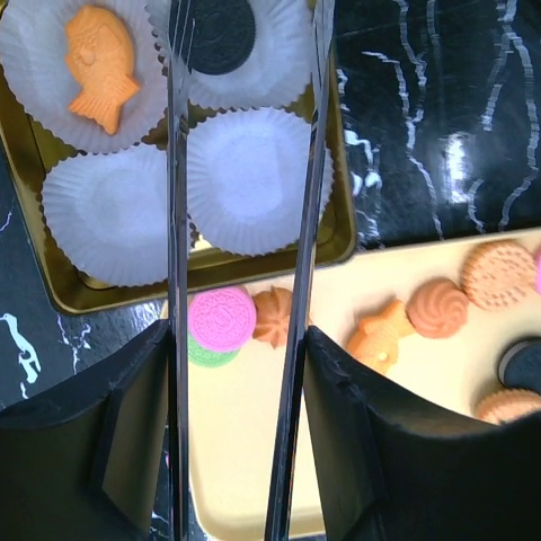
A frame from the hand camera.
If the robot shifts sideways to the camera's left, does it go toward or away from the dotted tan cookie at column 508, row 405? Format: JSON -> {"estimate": "away from"}
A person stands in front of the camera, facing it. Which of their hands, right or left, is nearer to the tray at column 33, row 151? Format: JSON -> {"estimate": "right"}
